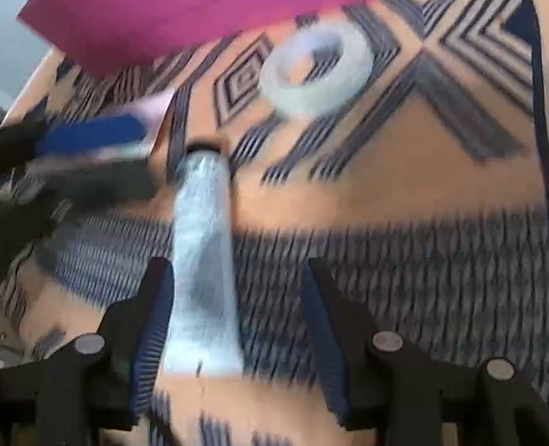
**Question:** From this vantage point, how far off is the spot at (x=539, y=29)?
Options: 24.5 centimeters | 3.2 centimeters | 6.4 centimeters | 12.5 centimeters
**Answer:** 12.5 centimeters

**Question:** Tell me how far into the scene the spot at (x=358, y=405) sits, measured from the camera.
Options: 21.9 centimeters | 38.5 centimeters | 7.1 centimeters | 12.5 centimeters
**Answer:** 7.1 centimeters

**Question:** depth from camera for the spot at (x=359, y=298)
Options: 6.3 centimeters | 1.6 centimeters | 12.7 centimeters | 3.1 centimeters
**Answer:** 12.7 centimeters

**Question:** Depth of the spot at (x=361, y=165) from the viewer?
Options: 14.8 centimeters | 8.7 centimeters | 5.1 centimeters
**Answer:** 14.8 centimeters

**Question:** What distance is the spot at (x=333, y=27) from the camera at?
Options: 17.9 centimeters | 10.6 centimeters | 6.3 centimeters
**Answer:** 17.9 centimeters

**Question:** Depth to the spot at (x=188, y=109), please.
Options: 22.8 centimeters | 11.6 centimeters | 6.0 centimeters
**Answer:** 22.8 centimeters

**Question:** Give me the depth of the spot at (x=152, y=245).
Options: 18.7 centimeters | 12.8 centimeters
**Answer:** 18.7 centimeters

**Question:** The spot at (x=188, y=109) to the spot at (x=361, y=165), how far?
Options: 25.4 centimeters | 12.6 centimeters
**Answer:** 12.6 centimeters

